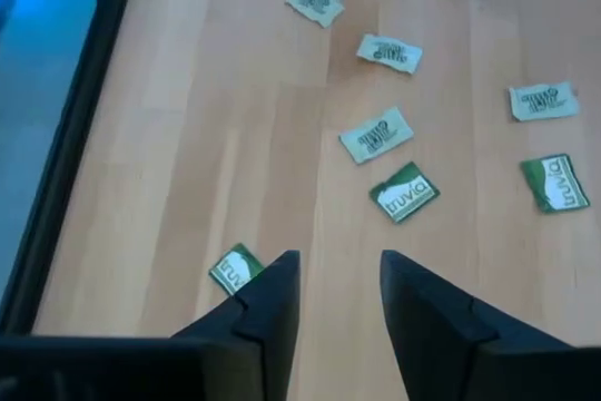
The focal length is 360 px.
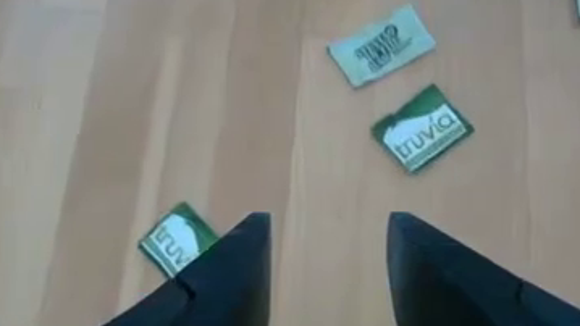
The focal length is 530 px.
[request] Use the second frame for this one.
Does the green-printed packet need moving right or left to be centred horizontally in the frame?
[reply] left
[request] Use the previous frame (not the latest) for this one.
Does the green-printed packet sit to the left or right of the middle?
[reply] right
